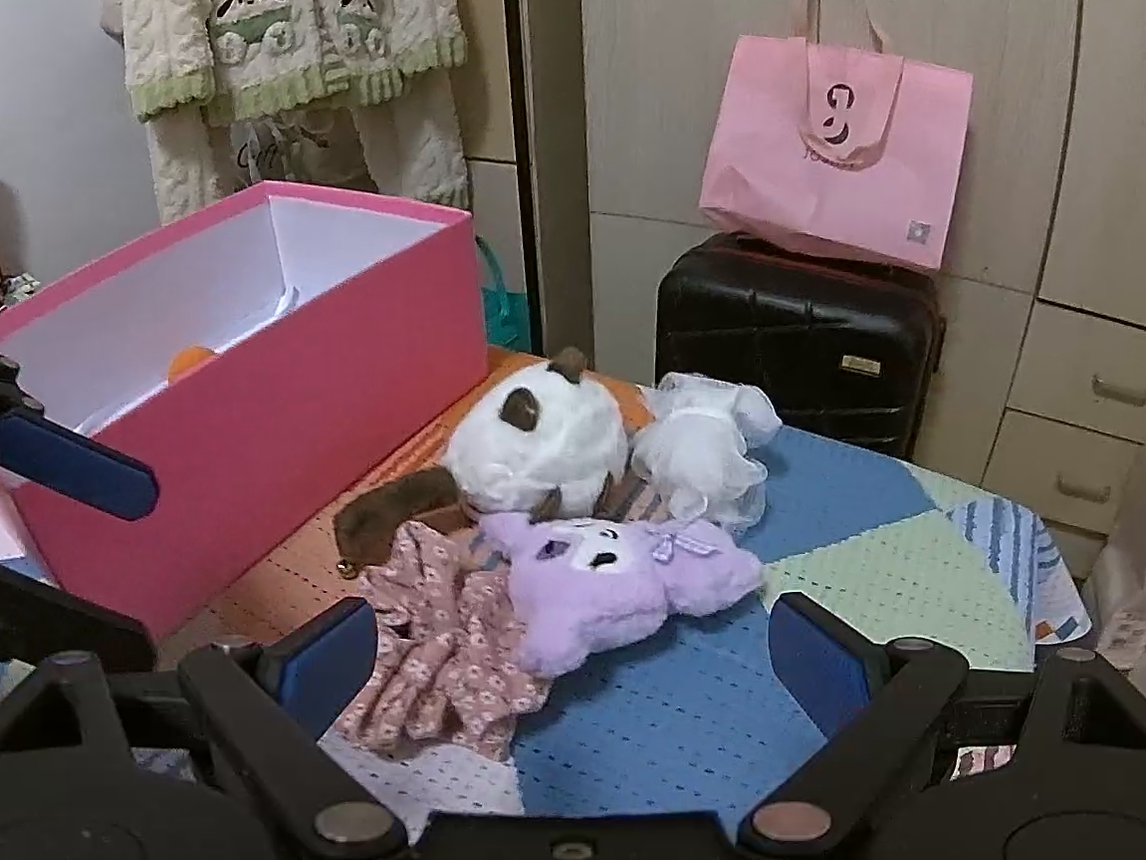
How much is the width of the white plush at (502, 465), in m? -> 0.081m, roughly.
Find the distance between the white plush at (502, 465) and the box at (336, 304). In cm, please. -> 11.4cm
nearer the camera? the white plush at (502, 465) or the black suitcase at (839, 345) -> That would be the white plush.
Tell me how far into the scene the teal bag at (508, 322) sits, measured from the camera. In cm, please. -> About 119.3cm.
